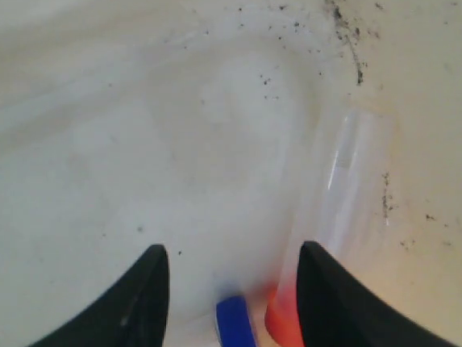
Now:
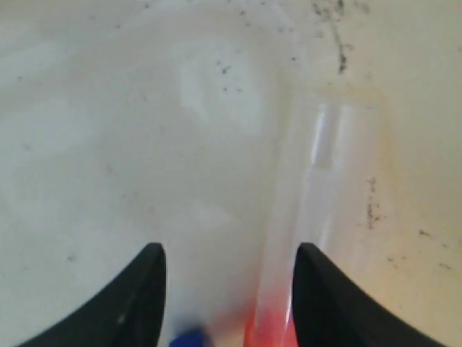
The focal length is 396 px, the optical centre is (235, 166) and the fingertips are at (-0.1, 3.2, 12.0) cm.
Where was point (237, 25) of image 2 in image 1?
[276, 47]
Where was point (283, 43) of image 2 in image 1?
[312, 61]
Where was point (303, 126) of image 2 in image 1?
[327, 128]
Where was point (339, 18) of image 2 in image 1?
[356, 42]
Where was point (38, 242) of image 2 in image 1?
[114, 214]
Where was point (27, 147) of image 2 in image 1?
[111, 137]
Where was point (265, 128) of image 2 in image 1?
[297, 129]
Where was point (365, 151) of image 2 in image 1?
[377, 151]
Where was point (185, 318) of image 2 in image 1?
[226, 284]
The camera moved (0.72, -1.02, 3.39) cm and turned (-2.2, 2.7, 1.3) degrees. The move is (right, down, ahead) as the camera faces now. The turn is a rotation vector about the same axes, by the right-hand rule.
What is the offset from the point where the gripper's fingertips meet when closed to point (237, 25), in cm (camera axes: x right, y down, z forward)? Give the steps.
Match in image 1: (276, 47)
Lens distortion: small
Corrected for the turn = (276, 47) rotated by (2.2, -2.7, -1.3) degrees = (255, 30)
Shift in x = 255 - 237 = 18 px
Pixels from centre = 255 - 235 = 20 px
Depth = (focal length * move right - pixels from centre * move ahead) / shift = (396 * 0.72 - 20 * 3.39) / 18 = (285.12 - 67.8) / 18 = 217.32 / 18 = 12.1 cm
Right of the camera = (x - centre x) * depth / focal length = (237 - 235) * 12.1 / 396 = 0.1 cm
Down from the camera = (y - centre y) * depth / focal length = (25 - 166) * 12.1 / 396 = -4.3 cm
Offset = (right, down, depth) - fingertips = (0.1, -4.3, 12.1) - (-0.1, 3.2, 12.0) = (0.2, -7.5, 0.1) cm
Is that point where the fingertips would close? no
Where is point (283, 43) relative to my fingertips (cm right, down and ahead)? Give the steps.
Match in image 1: (312, 61)
Lens distortion: small
Corrected for the turn = (312, 61) rotated by (2.2, -2.7, -1.3) degrees = (291, 44)
Shift in x = 291 - 283 = 8 px, too small to triangulate
Estimated depth: about 13.2 cm
Right of the camera = (x - centre x) * depth / focal length = (283 - 235) * 13.2 / 396 = 1.6 cm
Down from the camera = (y - centre y) * depth / focal length = (43 - 166) * 13.2 / 396 = -4.1 cm
Offset = (right, down, depth) - fingertips = (1.6, -4.1, 13.2) - (-0.1, 3.2, 12.0) = (1.7, -7.3, 1.2) cm
Is that point where the fingertips would close? no
